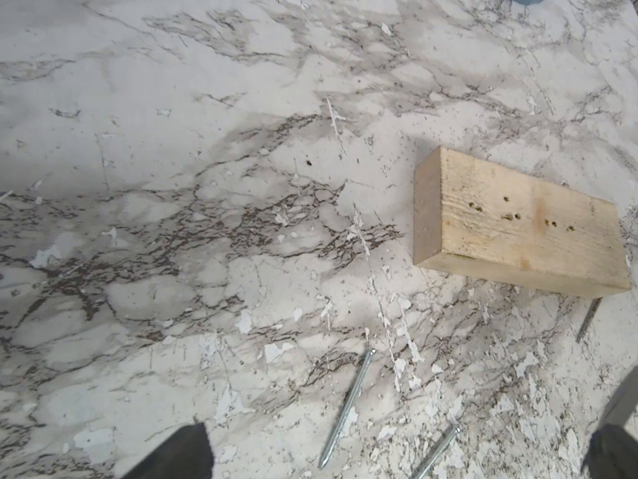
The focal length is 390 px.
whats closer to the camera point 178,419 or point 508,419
Point 178,419.
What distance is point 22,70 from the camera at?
Around 0.25 m.
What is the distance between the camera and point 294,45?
Around 0.31 m.
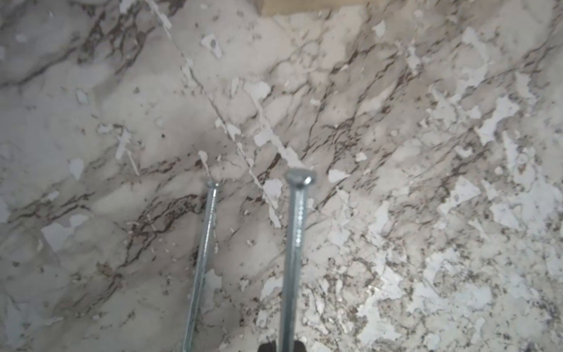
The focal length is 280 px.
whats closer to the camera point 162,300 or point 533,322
Point 162,300.
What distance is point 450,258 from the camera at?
Around 0.14 m.
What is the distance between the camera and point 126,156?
Around 0.11 m.
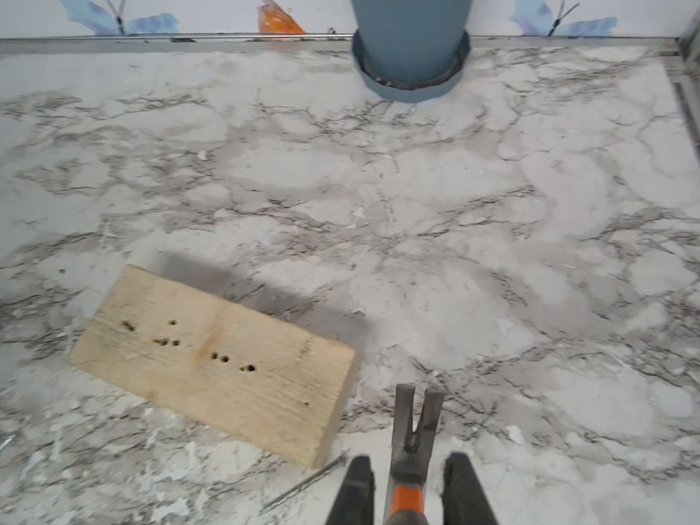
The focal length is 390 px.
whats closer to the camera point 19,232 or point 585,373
Point 585,373.
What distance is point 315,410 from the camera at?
Around 0.27 m.
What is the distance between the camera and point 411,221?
Around 0.36 m.
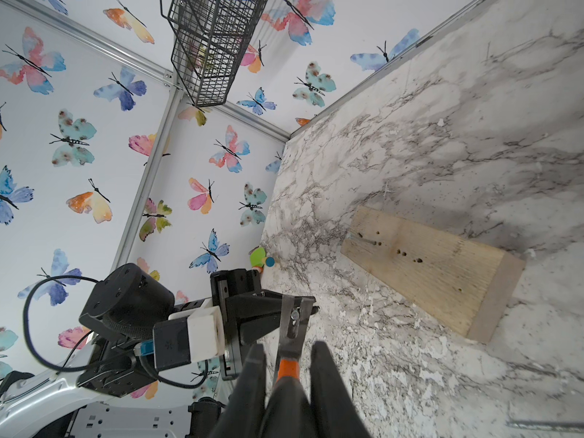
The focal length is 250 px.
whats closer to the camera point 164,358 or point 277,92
Point 164,358.
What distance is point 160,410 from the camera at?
Around 0.48 m.
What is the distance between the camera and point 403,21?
Around 0.44 m.
